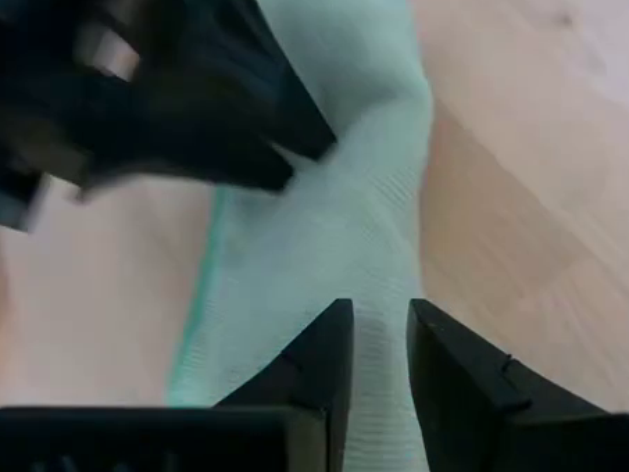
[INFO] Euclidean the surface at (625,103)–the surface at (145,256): 22.9 centimetres
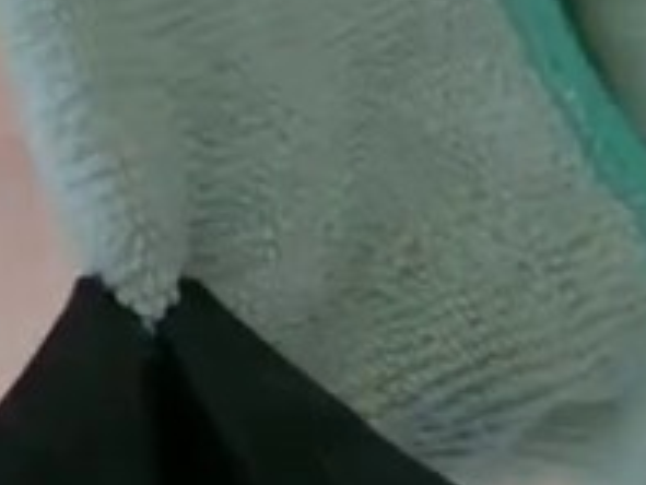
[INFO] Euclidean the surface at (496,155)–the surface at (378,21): 2.1 centimetres
